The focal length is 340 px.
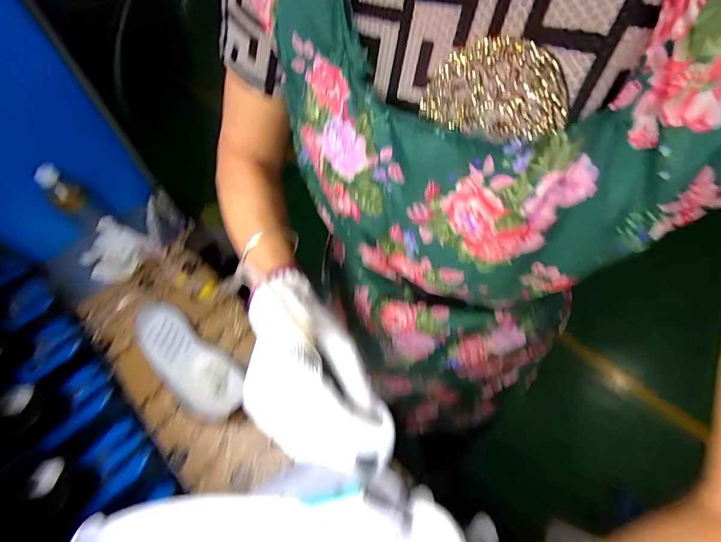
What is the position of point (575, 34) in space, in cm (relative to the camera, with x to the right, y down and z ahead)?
(8.8, -9.6, 13.8)

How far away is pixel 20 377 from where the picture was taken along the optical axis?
1.963 ft

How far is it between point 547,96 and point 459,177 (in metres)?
0.052

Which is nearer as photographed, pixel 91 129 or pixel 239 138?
pixel 239 138

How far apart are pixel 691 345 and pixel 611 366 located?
18.11 inches

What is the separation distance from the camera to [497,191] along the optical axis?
0.173 m

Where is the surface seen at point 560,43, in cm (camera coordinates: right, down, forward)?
(8.4, -9.6, 14.2)

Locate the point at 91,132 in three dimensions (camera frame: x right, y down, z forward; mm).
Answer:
(-571, -293, 720)

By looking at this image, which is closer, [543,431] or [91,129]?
[91,129]

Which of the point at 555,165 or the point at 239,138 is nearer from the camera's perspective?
the point at 555,165

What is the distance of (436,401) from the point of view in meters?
0.502

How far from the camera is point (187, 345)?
1.968 ft

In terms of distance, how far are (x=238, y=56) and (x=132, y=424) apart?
60.8cm

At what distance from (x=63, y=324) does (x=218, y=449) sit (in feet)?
1.500

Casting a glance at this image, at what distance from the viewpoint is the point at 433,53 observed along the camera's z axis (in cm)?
17.3

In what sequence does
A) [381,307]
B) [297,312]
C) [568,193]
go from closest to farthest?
[568,193], [297,312], [381,307]

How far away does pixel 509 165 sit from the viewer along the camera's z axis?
162 mm

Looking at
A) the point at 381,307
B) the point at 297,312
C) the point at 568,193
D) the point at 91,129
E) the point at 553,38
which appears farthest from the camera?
the point at 91,129

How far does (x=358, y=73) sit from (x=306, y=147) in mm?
79

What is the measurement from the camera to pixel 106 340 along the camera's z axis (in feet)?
2.049

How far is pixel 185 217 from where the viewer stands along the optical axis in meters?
0.768

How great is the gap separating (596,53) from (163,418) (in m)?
0.666

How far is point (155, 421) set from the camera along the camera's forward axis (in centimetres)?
54.2
